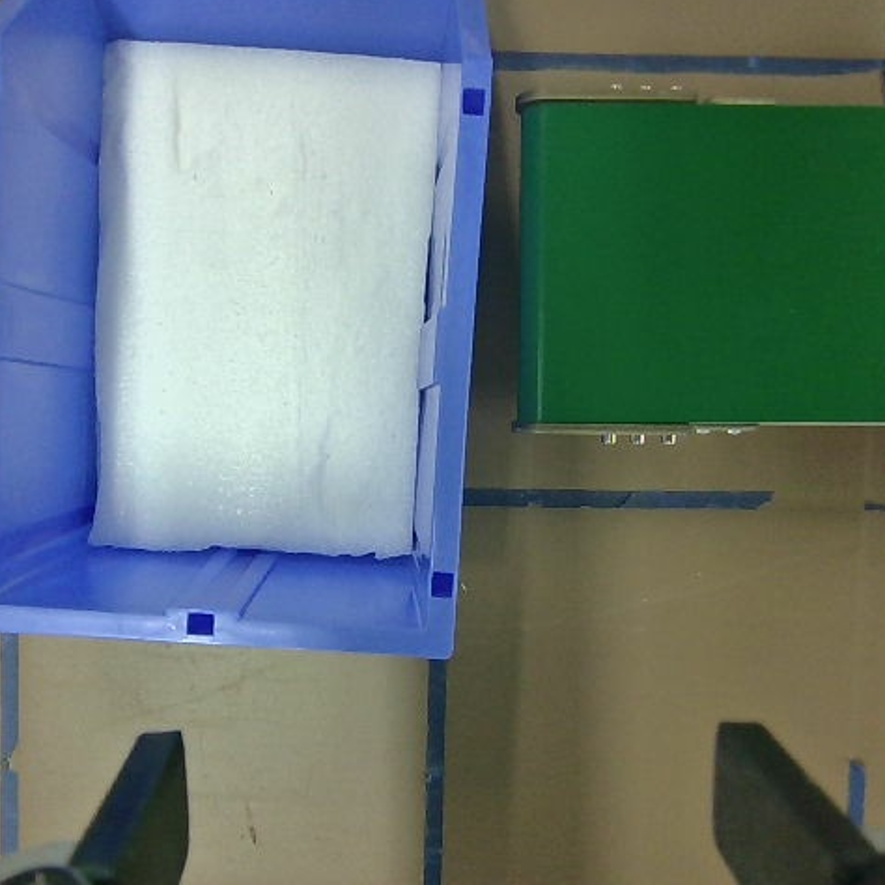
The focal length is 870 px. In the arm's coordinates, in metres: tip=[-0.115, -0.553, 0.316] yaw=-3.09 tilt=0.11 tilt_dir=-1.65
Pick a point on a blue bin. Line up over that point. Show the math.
Blue bin: at (28, 575)
Going straight down, the gripper lands at: (398, 550)
Error right in the image ≈ -0.164 m
Error up in the image ≈ 0.001 m
Image right, in the arm's axes = (cos(yaw), sin(yaw)) = (cos(-3.09), sin(-3.09)) = (-0.999, -0.052)
Image up, in the arm's axes = (-sin(yaw), cos(yaw)) = (0.052, -0.999)
Move = error right × image right + error up × image up = -0.164 × (-0.999, -0.052) + 0.001 × (0.052, -0.999) = (0.164, 0.008) m
Goal = tip + move = (-0.115, -0.553) + (0.164, 0.008) = (0.049, -0.545) m
Distance to move = √(0.164² + 0.008²) = 0.164 m
Lined up before the move (within 0.02 m)? 0.164 ≥ 0.02, so no
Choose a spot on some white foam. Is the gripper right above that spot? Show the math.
White foam: at (269, 174)
Going straight down, the gripper lands at: (398, 550)
Error right in the image ≈ -0.060 m
Error up in the image ≈ 0.194 m
Image right, in the arm's axes = (cos(yaw), sin(yaw)) = (cos(-3.09), sin(-3.09)) = (-0.999, -0.052)
Image up, in the arm's axes = (-sin(yaw), cos(yaw)) = (0.052, -0.999)
Move = error right × image right + error up × image up = -0.060 × (-0.999, -0.052) + 0.194 × (0.052, -0.999) = (0.070, -0.191) m
Goal = tip + move = (-0.115, -0.553) + (0.070, -0.191) = (-0.045, -0.744) m
Distance to move = √(0.070² + (-0.191)²) = 0.203 m
Lined up (within 0.02 m)? 0.203 ≥ 0.02, so no
